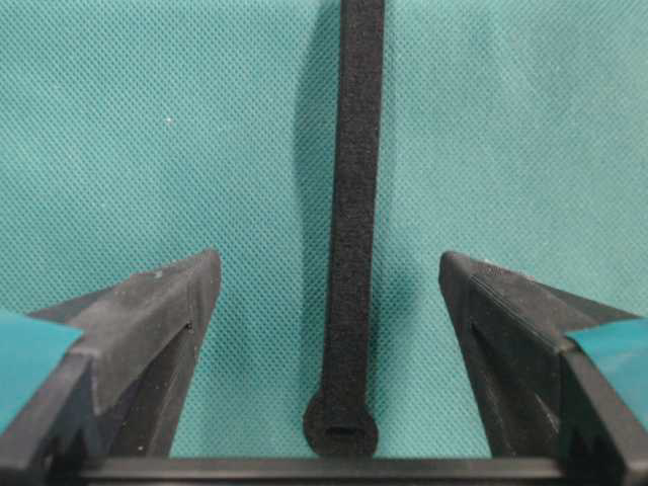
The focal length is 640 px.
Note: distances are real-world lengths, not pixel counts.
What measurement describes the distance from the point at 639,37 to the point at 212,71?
0.377 ft

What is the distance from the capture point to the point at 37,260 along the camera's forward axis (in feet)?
0.538

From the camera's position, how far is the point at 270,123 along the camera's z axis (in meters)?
0.167

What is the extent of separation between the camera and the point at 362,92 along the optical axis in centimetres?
16.0

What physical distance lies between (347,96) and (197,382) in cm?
8.2

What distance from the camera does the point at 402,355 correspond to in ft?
0.541

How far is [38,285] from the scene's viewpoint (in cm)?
16.5

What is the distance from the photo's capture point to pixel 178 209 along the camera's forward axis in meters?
0.166

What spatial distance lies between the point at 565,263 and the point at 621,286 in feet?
0.052

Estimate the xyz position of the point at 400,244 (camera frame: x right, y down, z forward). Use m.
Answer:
(0.023, 0.001, 0.168)

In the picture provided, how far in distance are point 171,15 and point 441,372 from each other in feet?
0.381

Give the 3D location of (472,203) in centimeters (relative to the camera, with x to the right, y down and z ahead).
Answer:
(4.2, -0.9, 17.0)

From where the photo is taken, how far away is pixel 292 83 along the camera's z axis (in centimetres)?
16.8

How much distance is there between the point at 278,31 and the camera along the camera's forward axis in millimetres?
169

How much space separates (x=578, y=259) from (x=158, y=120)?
11.7 cm

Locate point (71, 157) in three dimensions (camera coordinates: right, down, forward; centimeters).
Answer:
(-6.2, -2.1, 16.6)

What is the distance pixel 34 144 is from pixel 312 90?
0.073 m

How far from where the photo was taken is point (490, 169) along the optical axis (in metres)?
0.170
